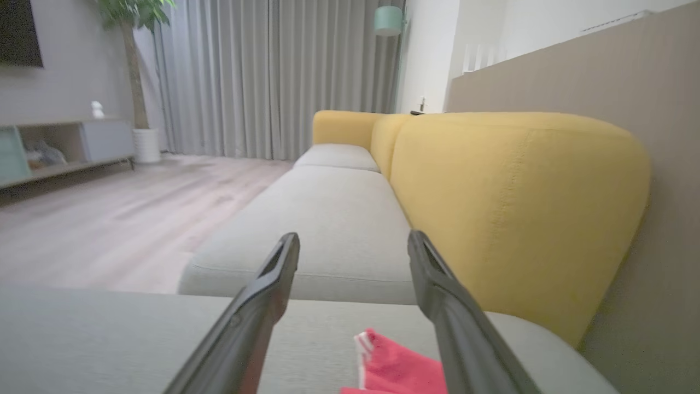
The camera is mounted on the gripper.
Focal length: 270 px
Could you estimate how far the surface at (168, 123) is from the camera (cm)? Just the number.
339.0
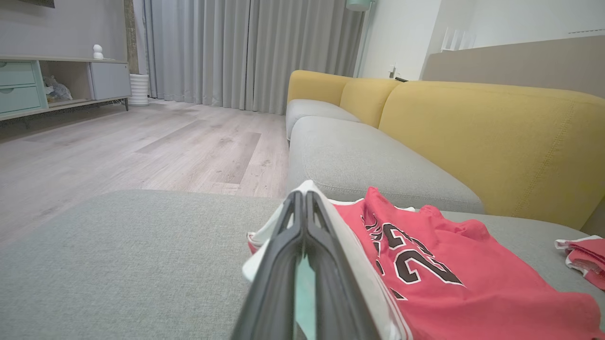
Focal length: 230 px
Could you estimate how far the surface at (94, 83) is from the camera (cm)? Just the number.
188.4
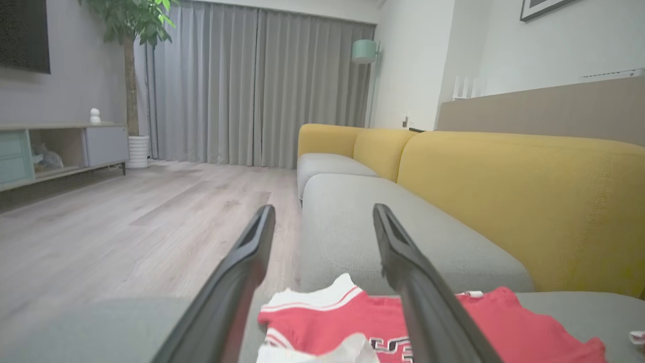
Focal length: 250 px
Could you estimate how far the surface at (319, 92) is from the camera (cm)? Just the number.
348.0
